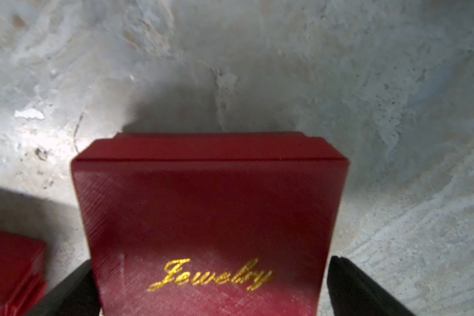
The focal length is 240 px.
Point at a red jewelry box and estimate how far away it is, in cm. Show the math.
Position in the image: (208, 214)
Edges: (88, 241), (330, 241)
Span in pixels = 330 − 88 = 242 px
Actual span ≈ 7.9 cm
Distance from the camera = focal length × actual span ÷ span in pixels = 240 × 7.9 ÷ 242 = 7.8 cm
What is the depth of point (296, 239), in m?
0.078
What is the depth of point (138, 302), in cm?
8.5
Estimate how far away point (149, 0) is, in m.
0.084
